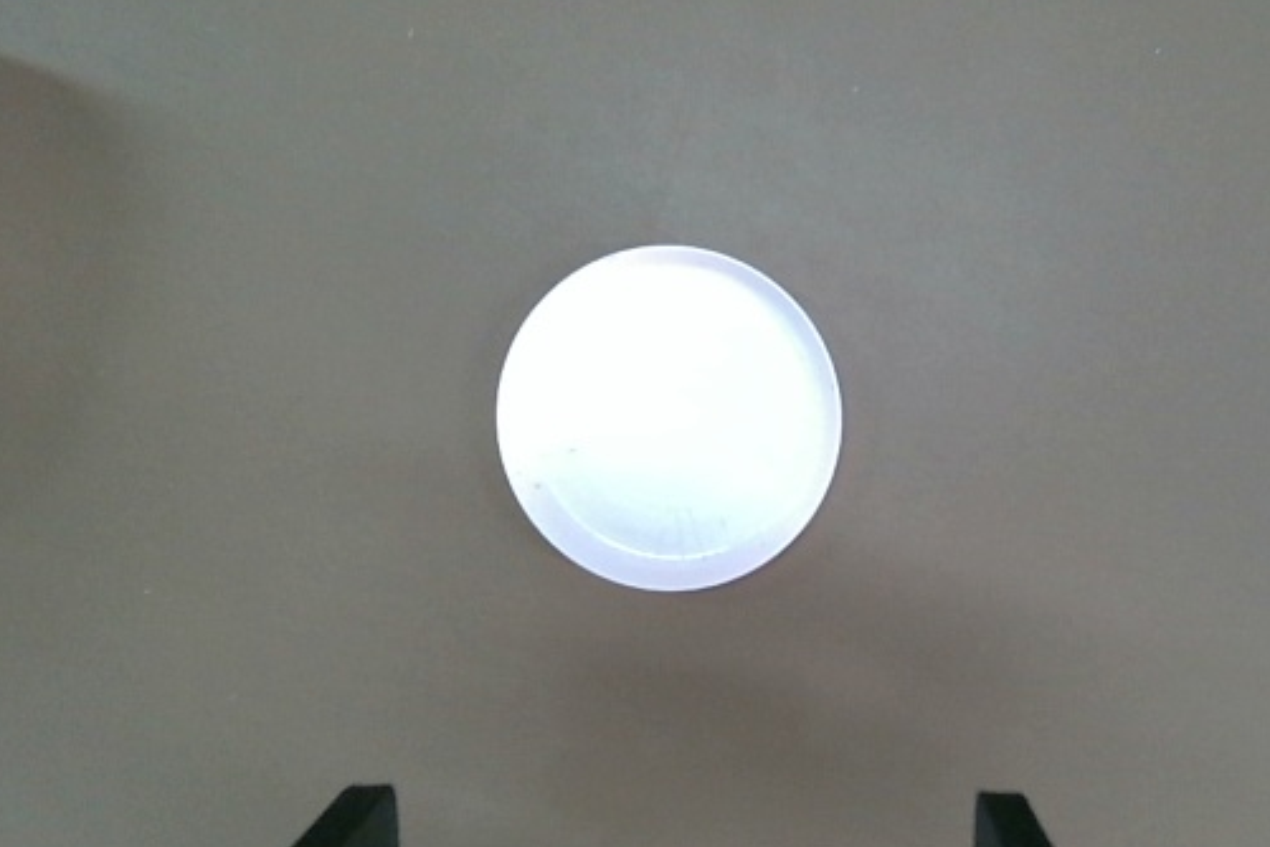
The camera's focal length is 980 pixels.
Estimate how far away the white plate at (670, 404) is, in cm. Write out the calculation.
Physical size ≈ 18.5 cm
Edges: (669, 247), (669, 589)
Size in pixels = 589 - 247 = 342 px
Distance = focal length * physical size / size in pixels = 980 * 18.5 / 342 = 53.0 cm
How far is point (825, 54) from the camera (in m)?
0.52
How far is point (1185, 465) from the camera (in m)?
0.54
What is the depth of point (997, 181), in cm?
52.4
